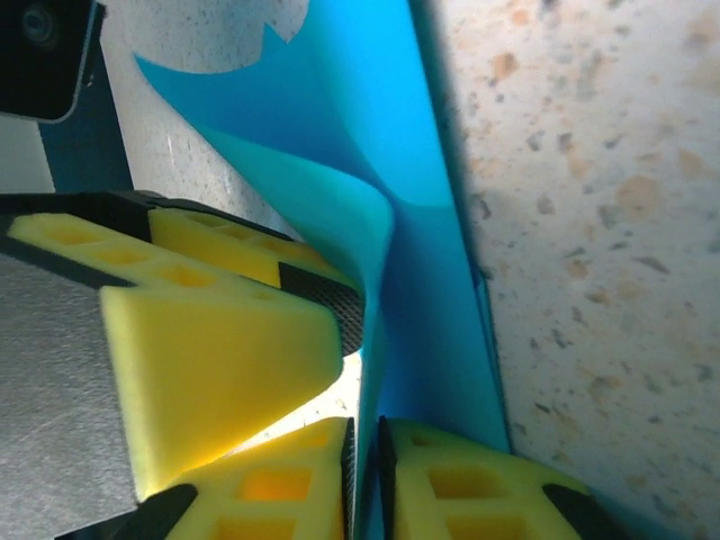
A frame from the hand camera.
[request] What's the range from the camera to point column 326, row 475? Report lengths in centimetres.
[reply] 6.5 centimetres or so.
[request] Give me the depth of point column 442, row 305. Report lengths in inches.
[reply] Its depth is about 3.0 inches.
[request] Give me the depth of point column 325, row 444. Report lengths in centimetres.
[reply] Point column 325, row 444 sits about 7.5 centimetres away.
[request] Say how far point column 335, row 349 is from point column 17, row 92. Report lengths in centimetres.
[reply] Around 9.5 centimetres, point to point.
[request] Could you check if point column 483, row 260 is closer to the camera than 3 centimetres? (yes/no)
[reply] no
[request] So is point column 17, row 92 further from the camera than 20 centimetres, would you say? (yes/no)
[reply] no
